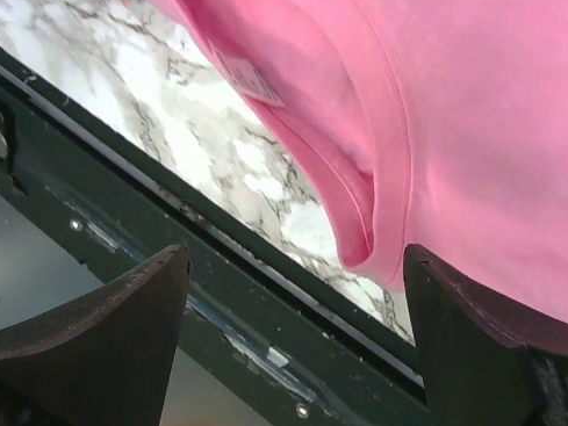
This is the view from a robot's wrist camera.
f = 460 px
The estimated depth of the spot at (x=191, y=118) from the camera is 27.0 cm.
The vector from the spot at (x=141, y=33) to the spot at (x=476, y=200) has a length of 20.5 cm.
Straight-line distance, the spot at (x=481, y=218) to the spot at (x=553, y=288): 4.3 cm.
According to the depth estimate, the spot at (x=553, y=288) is 18.9 cm from the camera.
